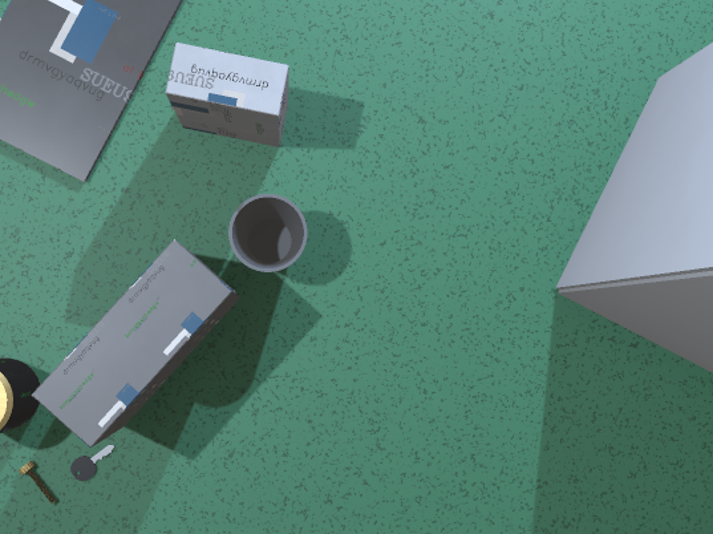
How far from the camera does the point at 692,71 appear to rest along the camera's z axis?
102.6 centimetres

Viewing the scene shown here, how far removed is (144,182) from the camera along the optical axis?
111.4 cm

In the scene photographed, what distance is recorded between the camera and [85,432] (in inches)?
35.95

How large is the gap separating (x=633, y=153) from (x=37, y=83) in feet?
1.851

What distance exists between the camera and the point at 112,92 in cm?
110.6

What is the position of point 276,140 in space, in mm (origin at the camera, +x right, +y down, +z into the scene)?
(-74, -117, 1082)

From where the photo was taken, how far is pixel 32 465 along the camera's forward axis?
42.73 inches

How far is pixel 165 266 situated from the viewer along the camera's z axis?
0.923m

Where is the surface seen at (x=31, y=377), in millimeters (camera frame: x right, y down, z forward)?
(-297, 101, 1069)

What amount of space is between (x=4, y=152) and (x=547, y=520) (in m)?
0.625

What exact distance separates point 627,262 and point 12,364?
0.544 m

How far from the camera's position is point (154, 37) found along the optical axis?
111.1 cm

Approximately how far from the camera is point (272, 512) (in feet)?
3.630

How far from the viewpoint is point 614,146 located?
1.144 m

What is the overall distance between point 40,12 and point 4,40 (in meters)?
0.043

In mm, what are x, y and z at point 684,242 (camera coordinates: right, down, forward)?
(224, -17, 798)

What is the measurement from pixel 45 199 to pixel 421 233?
35.9cm

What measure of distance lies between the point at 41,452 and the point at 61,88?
34.2 centimetres
